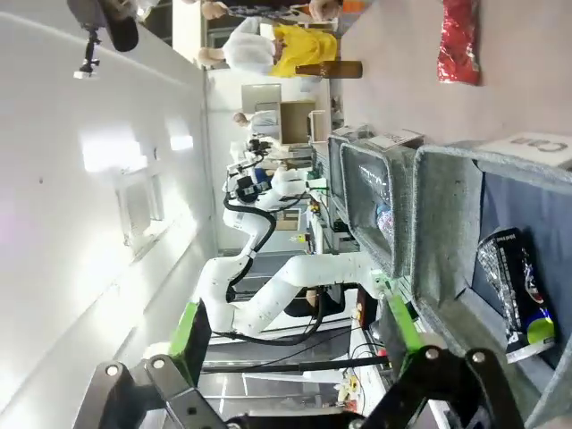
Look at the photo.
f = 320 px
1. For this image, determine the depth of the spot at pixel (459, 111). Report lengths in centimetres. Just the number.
40.1
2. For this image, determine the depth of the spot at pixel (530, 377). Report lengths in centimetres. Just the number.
22.5
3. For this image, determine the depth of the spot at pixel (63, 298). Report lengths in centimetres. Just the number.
205.4
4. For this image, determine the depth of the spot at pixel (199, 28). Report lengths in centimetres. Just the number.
419.1
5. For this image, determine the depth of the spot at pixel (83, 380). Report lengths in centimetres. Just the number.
216.5
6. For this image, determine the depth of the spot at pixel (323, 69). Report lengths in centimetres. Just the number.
86.6
